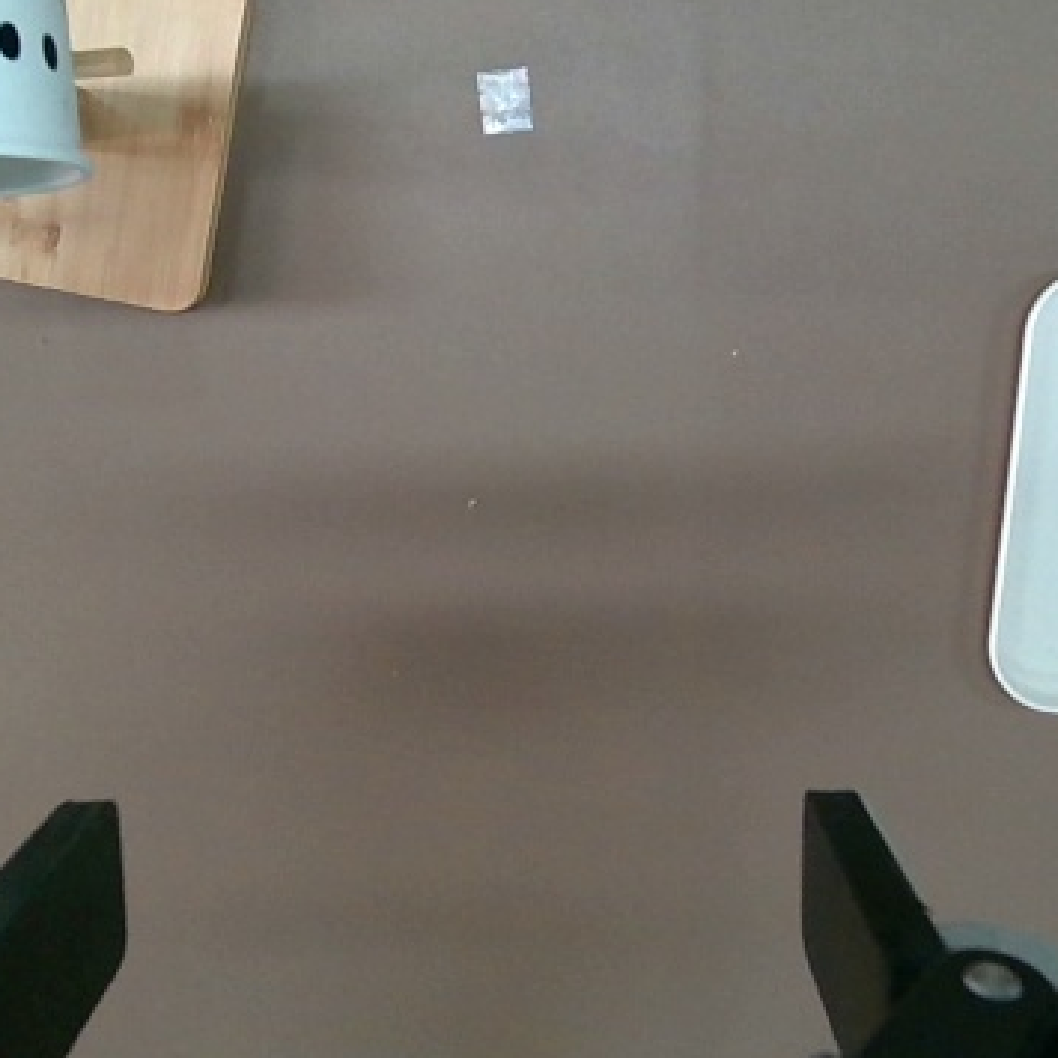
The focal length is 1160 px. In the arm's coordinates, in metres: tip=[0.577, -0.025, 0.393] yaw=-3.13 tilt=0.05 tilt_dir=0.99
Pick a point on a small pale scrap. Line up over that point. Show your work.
Small pale scrap: pixel (505, 87)
Where the gripper would land: (546, 405)
Offset right in the image ≈ -0.017 m
Offset up in the image ≈ 0.152 m
Image right, in the arm's axes = (cos(yaw), sin(yaw)) = (cos(-3.13), sin(-3.13)) = (-1.000, -0.012)
Image up, in the arm's axes = (-sin(yaw), cos(yaw)) = (0.012, -1.000)
Move = offset right × image right + offset up × image up = -0.017 × (-1.000, -0.012) + 0.152 × (0.012, -1.000) = (0.019, -0.152) m
New position = tip + move = (0.577, -0.025) + (0.019, -0.152) = (0.596, -0.177) m
Length of the move = √(0.019² + (-0.152)²) = 0.153 m
Lined up before the move (within 0.02 m)? 0.153 ≥ 0.02, so no
